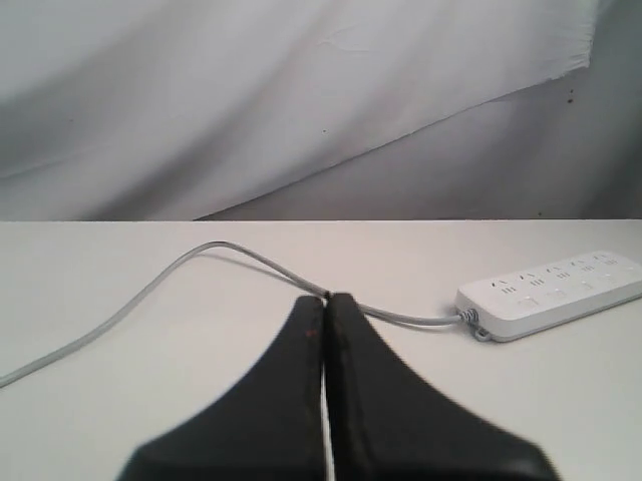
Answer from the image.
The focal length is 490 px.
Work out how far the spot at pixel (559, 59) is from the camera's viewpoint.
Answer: Approximately 0.953 m
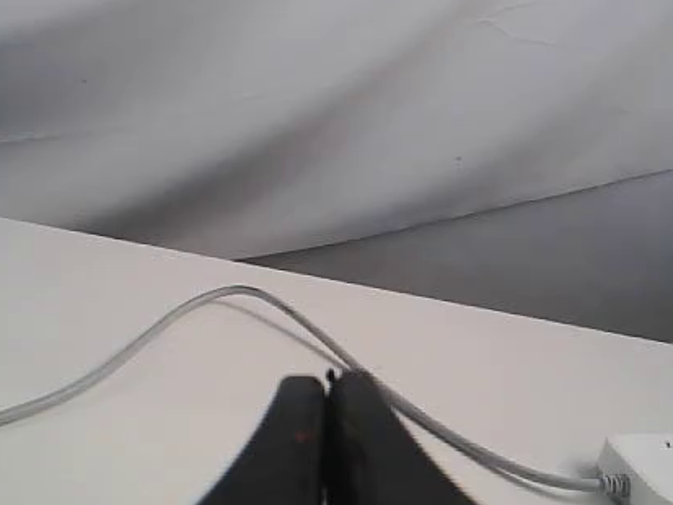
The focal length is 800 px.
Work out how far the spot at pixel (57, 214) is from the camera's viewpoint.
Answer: Approximately 0.927 m
